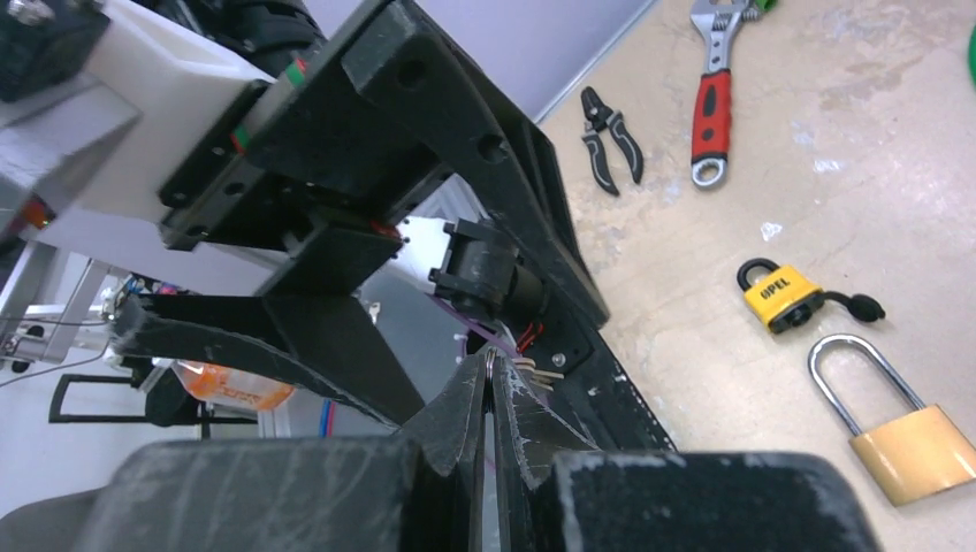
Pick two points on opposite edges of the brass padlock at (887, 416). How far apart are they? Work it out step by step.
Real size ~ 5.2 cm
Endpoints: (851, 443), (916, 396)
Apparent size = sqrt((916 - 851)**2 + (443 - 396)**2) = 80 px
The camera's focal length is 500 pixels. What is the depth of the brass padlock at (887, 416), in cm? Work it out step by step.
Distance from the camera = focal length * real size / apparent size = 500 * 5.2 / 80 = 32.5 cm
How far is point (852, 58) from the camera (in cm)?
44.1
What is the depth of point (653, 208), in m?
0.521
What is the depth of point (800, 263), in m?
0.409
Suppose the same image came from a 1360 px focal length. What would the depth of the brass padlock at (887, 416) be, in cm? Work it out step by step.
Distance from the camera = focal length * real size / apparent size = 1360 * 5.2 / 80 = 88.4 cm
